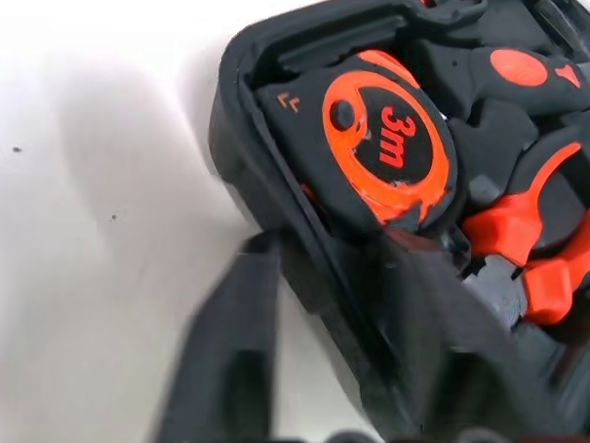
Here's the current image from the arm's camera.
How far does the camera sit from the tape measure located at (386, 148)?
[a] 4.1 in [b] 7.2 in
a
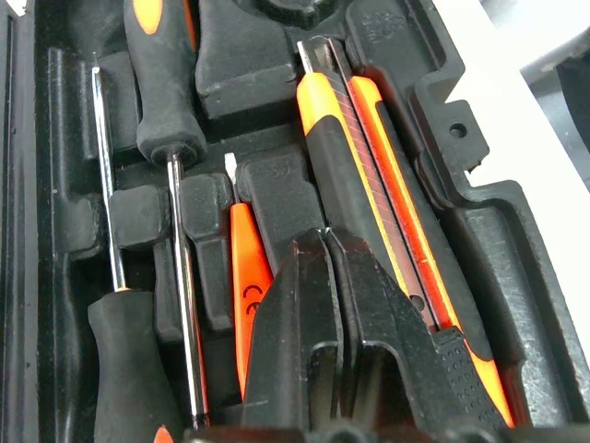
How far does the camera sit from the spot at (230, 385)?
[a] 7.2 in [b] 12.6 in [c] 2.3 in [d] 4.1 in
d
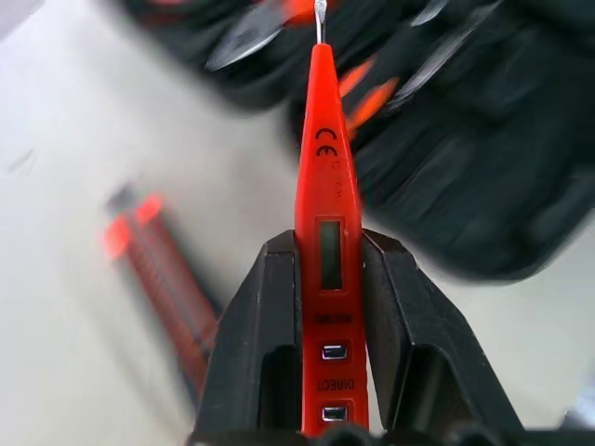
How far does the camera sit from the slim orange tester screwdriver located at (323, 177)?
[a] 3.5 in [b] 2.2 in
a
